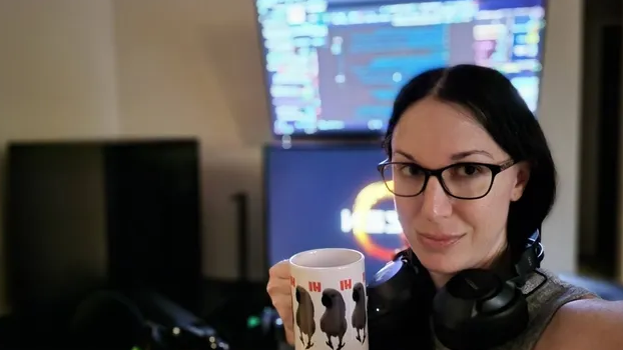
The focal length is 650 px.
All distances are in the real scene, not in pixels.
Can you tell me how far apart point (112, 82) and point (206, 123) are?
1.28 ft

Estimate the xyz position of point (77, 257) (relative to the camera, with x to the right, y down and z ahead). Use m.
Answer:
(-0.66, 0.23, 1.85)

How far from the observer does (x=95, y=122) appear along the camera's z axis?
2206mm

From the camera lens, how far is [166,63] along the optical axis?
2.17 metres

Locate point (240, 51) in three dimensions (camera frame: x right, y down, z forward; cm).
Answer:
(-23, -39, 208)

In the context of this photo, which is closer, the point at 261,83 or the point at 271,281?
the point at 271,281

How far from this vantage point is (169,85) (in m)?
2.18

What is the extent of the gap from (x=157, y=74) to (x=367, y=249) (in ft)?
3.19

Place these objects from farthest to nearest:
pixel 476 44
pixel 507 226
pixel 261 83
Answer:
pixel 261 83, pixel 476 44, pixel 507 226

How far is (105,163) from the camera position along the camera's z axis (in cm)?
185

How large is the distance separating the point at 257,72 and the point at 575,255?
43.3 inches

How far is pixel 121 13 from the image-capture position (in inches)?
87.5

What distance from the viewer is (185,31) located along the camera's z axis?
7.00ft

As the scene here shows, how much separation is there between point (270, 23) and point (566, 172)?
3.05 ft

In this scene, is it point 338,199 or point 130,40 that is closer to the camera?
point 338,199

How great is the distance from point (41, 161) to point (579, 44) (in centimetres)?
153

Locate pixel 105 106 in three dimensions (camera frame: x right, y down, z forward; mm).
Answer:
(-708, -236, 2237)

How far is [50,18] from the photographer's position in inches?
79.8

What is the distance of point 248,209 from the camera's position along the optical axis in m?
2.13

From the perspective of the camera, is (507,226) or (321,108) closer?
(507,226)

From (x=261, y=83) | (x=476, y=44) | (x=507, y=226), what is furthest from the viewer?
(x=261, y=83)

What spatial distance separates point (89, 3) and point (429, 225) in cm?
178

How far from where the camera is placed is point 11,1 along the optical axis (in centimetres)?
189
